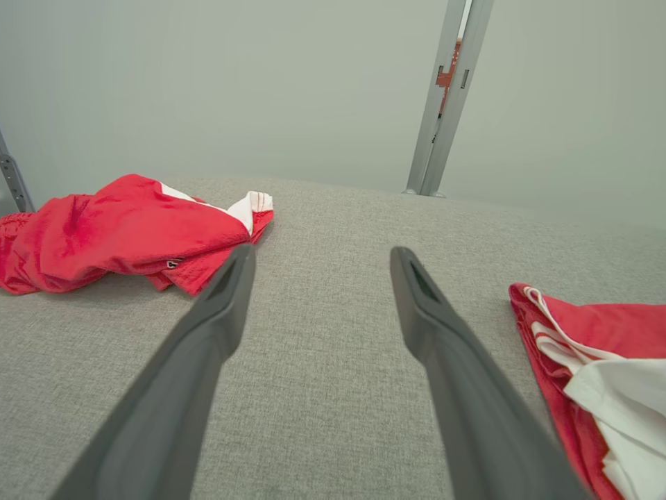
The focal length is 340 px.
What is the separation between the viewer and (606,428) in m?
0.181

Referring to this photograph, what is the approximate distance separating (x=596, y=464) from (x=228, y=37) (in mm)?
767

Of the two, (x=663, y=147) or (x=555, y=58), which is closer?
(x=555, y=58)

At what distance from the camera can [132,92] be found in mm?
680

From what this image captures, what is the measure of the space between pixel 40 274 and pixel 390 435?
271 mm

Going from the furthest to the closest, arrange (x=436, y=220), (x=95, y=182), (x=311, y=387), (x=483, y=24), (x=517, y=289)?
(x=95, y=182)
(x=483, y=24)
(x=436, y=220)
(x=517, y=289)
(x=311, y=387)

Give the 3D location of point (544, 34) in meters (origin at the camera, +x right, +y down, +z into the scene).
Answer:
(0.387, -0.395, 0.614)

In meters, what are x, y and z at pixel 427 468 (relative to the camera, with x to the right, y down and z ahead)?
(0.049, 0.114, 0.181)

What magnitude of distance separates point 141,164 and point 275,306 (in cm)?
70.6

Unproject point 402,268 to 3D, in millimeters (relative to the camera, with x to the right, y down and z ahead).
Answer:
(19, 5, 96)

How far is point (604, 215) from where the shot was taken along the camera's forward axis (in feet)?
2.650

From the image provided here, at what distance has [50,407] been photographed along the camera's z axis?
0.181 meters

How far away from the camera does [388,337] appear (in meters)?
0.243

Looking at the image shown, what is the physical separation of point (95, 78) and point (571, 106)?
98.4 cm

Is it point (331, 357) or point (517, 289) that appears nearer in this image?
point (331, 357)

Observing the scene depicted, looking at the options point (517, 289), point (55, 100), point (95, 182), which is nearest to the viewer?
point (517, 289)

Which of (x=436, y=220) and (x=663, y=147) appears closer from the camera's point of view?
(x=436, y=220)

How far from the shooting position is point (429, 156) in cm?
75.4

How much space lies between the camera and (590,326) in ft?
0.789

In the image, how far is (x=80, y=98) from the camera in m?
0.687

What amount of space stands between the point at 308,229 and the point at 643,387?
0.266m

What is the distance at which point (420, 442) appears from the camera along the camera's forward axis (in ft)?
0.624

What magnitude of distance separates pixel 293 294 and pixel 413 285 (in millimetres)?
187
